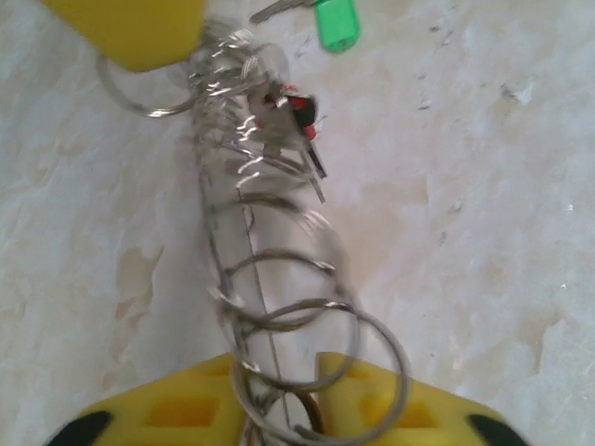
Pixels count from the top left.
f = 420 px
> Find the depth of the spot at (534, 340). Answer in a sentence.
From the look of it, the spot at (534, 340) is 0.167 metres from the camera.
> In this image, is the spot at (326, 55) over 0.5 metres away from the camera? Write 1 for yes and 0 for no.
0
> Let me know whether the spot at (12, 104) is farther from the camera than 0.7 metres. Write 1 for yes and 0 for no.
0
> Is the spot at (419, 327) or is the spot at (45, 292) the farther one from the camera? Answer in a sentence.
Checking the spot at (419, 327) against the spot at (45, 292), the farther from the camera turns out to be the spot at (45, 292).
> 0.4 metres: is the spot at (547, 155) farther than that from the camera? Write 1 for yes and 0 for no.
0
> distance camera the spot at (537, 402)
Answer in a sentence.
In camera coordinates, the spot at (537, 402) has a depth of 0.161 metres.
